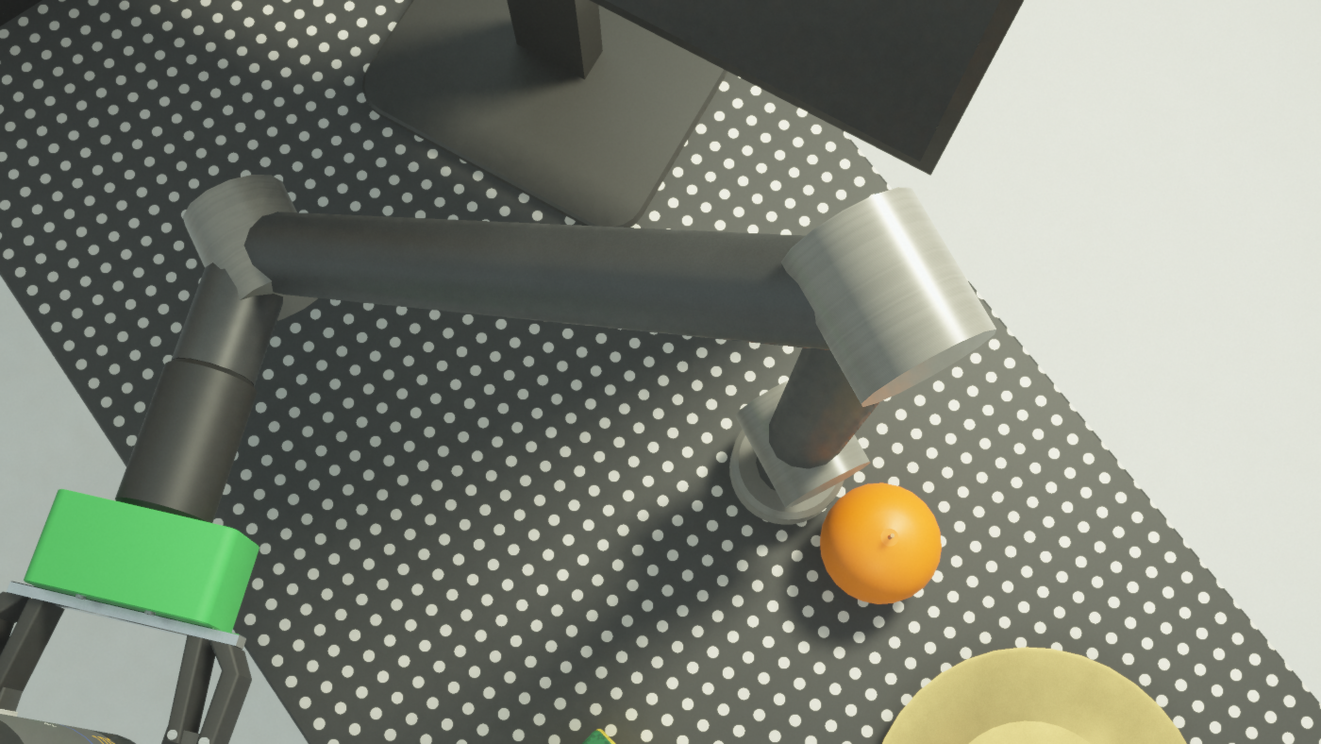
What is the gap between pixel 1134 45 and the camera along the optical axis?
167.0 centimetres

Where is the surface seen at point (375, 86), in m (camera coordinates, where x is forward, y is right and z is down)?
(0.917, -0.198, -0.198)

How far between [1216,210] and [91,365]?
1307 millimetres

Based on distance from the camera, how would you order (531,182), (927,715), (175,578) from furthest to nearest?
(531,182), (927,715), (175,578)

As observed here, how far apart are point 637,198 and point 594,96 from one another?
80mm

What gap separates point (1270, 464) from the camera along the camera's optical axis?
5.078 ft

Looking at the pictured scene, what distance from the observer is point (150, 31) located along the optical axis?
3.076 feet

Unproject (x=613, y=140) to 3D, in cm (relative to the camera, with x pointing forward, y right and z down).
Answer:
(90.8, -3.2, -15.9)

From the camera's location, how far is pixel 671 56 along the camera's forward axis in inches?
36.30

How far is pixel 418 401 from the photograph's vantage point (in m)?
0.876

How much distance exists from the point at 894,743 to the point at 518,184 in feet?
1.438

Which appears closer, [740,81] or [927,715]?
[927,715]

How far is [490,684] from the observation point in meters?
0.834

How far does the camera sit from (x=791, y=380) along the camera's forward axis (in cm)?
61.8

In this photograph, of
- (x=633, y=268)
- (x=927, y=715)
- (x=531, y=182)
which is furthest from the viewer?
(x=531, y=182)

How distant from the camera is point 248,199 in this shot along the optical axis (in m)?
0.677

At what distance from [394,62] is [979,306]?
576 millimetres

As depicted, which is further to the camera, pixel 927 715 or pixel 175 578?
pixel 927 715

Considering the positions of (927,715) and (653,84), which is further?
(653,84)

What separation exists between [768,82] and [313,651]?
1.482 feet

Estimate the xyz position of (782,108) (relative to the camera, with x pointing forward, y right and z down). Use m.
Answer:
(0.924, 0.085, -0.184)

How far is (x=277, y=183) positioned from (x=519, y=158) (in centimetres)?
23.8

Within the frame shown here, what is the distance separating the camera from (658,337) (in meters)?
0.886
